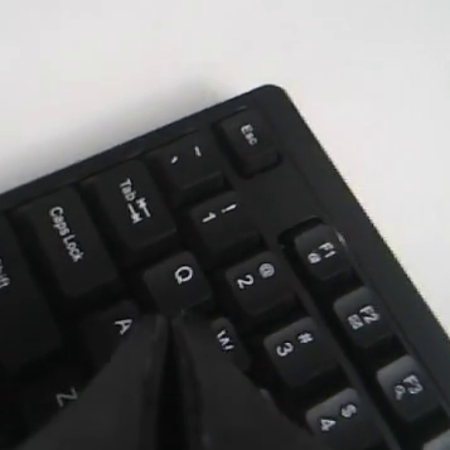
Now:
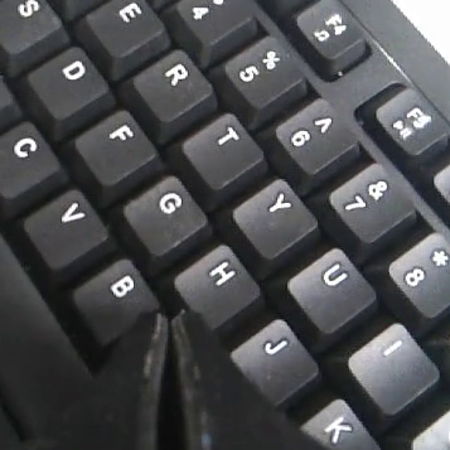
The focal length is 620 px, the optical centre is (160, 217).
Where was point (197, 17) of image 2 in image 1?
[328, 430]
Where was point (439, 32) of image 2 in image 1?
out of view
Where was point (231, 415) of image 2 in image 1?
on the gripper
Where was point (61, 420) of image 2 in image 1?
on the gripper
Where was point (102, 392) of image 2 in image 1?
on the gripper
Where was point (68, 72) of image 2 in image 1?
out of view
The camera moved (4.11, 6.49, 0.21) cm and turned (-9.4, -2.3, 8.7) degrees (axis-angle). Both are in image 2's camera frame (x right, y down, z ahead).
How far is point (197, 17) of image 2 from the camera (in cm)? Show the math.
Same point in image 1: (328, 430)
Lens distortion: small
Corrected for the turn = (328, 430) rotated by (9.4, 2.3, -8.7) degrees = (370, 295)
Parallax in y = 295 − 17 = 278 px
Pixels from centre = 295 − 217 = 78 px
Depth = (focal length × move down − pixels from centre × move ahead) / parallax = (620 × 6.49 − 78 × 0.21) / 278 = (4023.8 − 16.38) / 278 = 4007.42 / 278 = 14.4 cm
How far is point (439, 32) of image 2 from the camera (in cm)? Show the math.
Same point in image 1: out of view, so can't triangulate
Depth by eye ≈ 17.3 cm
